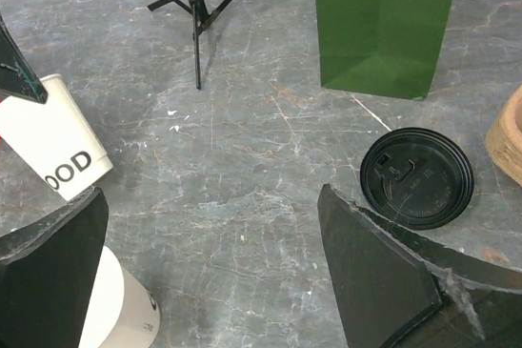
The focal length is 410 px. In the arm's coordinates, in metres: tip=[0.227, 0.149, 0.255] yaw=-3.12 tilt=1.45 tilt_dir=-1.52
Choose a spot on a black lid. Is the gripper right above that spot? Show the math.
Black lid: at (415, 166)
Spot straight below the gripper: (285, 318)
Error right in the image ~ 0.131 m
Error up in the image ~ 0.120 m
Image right, in the arm's axes = (cos(yaw), sin(yaw)) = (cos(-3.12), sin(-3.12)) = (-1.000, -0.022)
Image up, in the arm's axes = (-sin(yaw), cos(yaw)) = (0.022, -1.000)
Move = error right * image right + error up * image up = 0.131 * (-1.000, -0.022) + 0.120 * (0.022, -1.000) = (-0.128, -0.123) m
Target = tip + move = (0.227, 0.149) + (-0.128, -0.123) = (0.099, 0.026) m
Distance to move = sqrt((-0.128)**2 + (-0.123)**2) = 0.178 m
Lined up (within 0.02 m)? 0.178 >= 0.02, so no
